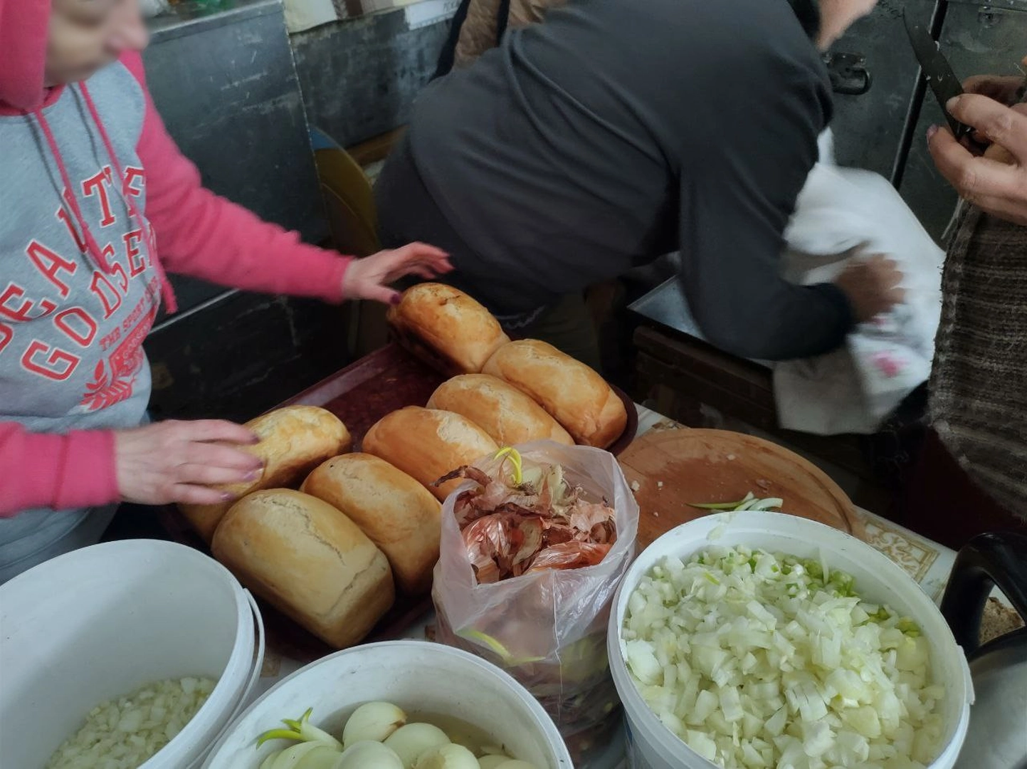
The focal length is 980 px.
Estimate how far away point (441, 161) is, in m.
1.435
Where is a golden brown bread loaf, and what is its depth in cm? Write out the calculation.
Location: (307, 562)
Endpoints: (231, 509), (381, 616)
Apparent size = √((381 - 231)² + (616 - 509)²) = 184 px
True size ≈ 18.3 cm
Distance = focal length · true size / apparent size = 980 · 18.3 / 184 = 97.5 cm
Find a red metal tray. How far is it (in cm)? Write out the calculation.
Location: (357, 414)
Endpoints: (267, 631), (428, 368)
Apparent size = √((428 - 267)² + (631 - 368)²) = 308 px
True size ≈ 40.0 cm
Distance = focal length · true size / apparent size = 980 · 40.0 / 308 = 127.3 cm
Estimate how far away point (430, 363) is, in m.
1.330
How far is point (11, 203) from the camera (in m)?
0.942
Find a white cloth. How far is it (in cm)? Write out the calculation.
Location: (876, 342)
Endpoints: (829, 134), (855, 431)
Apparent size = √((855 - 829)² + (431 - 134)²) = 298 px
True size ≈ 46.4 cm
Distance = focal length · true size / apparent size = 980 · 46.4 / 298 = 152.6 cm
